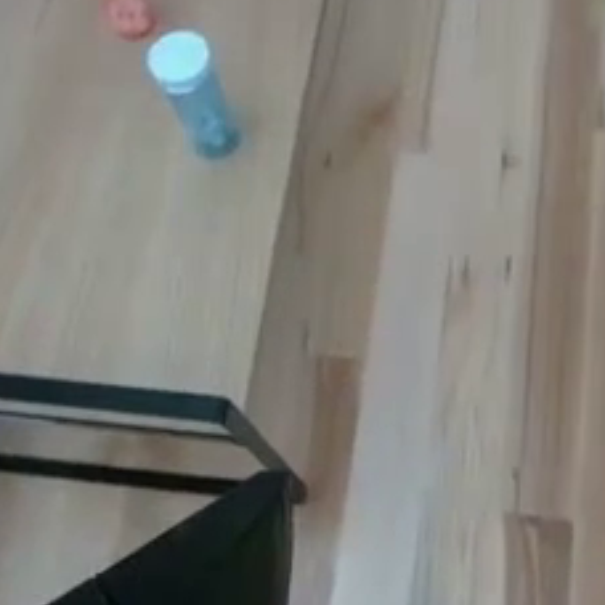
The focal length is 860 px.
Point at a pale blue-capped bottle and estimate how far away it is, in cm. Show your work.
Position in the image: (179, 57)
Edge pixels: (170, 32), (215, 157)
Size in the image = sqrt((215 - 170)^2 + (157 - 32)^2) = 133 px
Real size ≈ 6.1 cm
Depth = focal length * real size / size in the image = 860 * 6.1 / 133 = 39.4 cm
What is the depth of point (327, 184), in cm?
57.4
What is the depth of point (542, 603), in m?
0.48
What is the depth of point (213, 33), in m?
0.44
